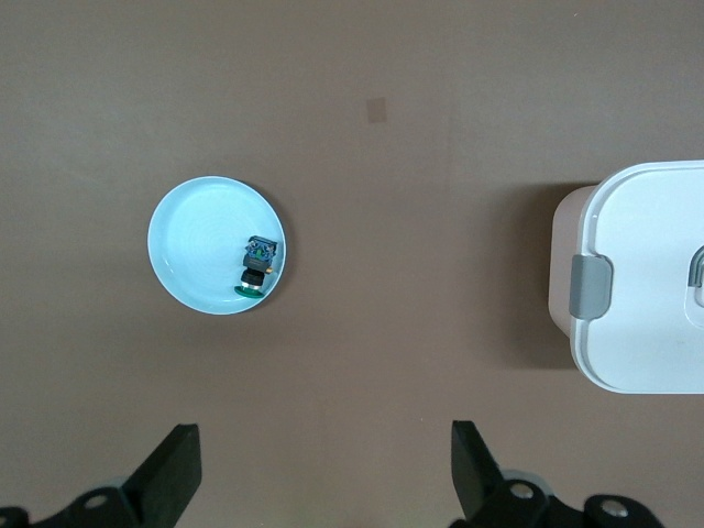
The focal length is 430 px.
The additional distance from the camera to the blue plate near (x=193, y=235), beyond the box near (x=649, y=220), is 17 cm.
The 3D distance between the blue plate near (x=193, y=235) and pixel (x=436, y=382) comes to 40 cm.
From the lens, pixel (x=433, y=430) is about 62 cm away.
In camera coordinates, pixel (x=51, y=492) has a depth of 66 cm.
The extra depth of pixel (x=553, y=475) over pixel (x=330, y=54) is 10 cm.
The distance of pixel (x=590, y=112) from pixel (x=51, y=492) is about 96 cm.
